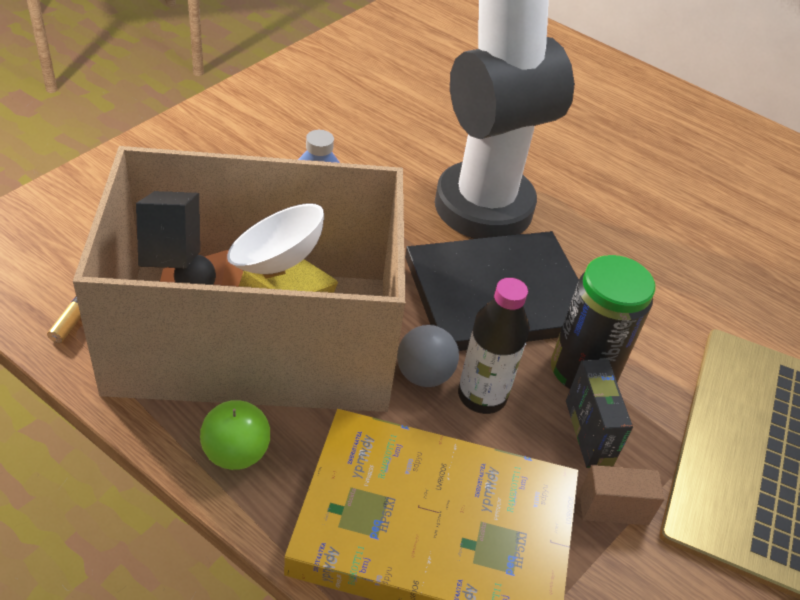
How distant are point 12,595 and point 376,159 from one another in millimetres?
884

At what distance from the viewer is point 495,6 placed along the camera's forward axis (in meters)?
0.972

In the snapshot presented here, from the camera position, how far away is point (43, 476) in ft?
5.027

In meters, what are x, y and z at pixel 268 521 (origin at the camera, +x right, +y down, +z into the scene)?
(-0.125, 0.210, 0.840)

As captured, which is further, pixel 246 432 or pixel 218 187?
pixel 218 187

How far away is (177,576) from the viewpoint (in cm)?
143.4

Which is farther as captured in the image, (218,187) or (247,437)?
(218,187)

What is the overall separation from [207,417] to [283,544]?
0.461 feet

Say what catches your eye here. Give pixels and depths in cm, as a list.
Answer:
- box (621,495): 84.2 cm

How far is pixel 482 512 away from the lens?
2.725ft

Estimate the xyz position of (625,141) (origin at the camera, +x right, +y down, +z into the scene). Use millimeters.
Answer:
(339, -238, 1332)

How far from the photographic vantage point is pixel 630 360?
40.53 inches

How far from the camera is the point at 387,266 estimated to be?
100.4 centimetres

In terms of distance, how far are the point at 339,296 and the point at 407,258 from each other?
29.2cm

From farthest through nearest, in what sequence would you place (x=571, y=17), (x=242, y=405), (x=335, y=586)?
1. (x=571, y=17)
2. (x=242, y=405)
3. (x=335, y=586)

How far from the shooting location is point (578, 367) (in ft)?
3.131

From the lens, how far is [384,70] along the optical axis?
1.397 metres

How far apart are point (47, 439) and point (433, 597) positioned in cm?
104.7
